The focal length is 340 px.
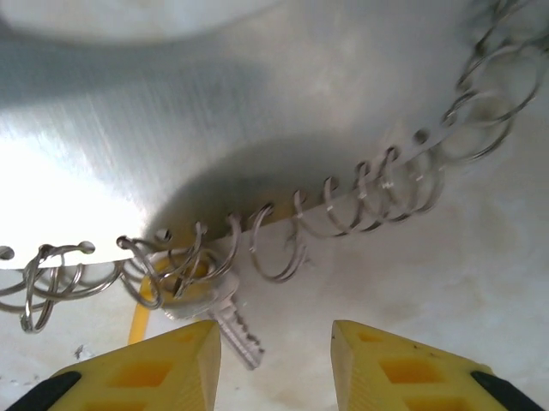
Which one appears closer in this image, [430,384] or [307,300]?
[430,384]

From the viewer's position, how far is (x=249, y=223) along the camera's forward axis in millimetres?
101

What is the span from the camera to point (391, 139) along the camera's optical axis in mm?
100

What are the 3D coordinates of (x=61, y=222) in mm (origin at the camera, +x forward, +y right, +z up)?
(93, -60, -4)

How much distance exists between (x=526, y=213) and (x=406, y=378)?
0.08m

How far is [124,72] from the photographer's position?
0.273 feet

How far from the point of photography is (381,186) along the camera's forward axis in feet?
0.34

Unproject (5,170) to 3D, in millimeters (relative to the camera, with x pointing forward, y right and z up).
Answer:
(87, -70, 10)

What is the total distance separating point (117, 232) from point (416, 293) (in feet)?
0.34

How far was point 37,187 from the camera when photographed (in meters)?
0.09

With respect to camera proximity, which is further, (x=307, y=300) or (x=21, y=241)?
(x=307, y=300)

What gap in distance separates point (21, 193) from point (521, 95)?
147 mm

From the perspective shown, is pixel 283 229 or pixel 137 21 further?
pixel 283 229

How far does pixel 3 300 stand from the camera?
0.10 meters

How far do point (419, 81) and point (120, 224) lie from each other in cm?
9.4

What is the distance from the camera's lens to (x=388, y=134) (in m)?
0.10

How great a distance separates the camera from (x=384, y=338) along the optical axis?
77 mm

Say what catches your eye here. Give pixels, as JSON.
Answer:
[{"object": "shiny keyring", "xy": [256, 247]}]
